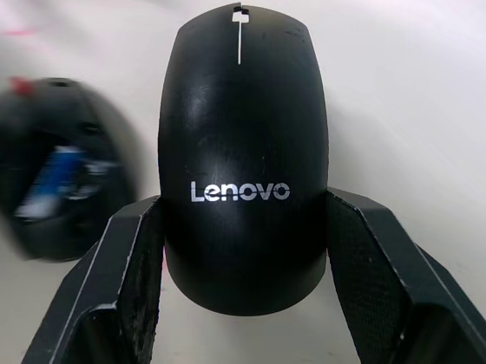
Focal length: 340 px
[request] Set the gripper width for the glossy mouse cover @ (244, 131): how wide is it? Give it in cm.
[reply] 4.8 centimetres.
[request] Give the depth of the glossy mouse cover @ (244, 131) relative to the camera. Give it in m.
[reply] 0.088 metres.
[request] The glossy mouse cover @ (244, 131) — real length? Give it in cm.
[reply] 9.3 centimetres.
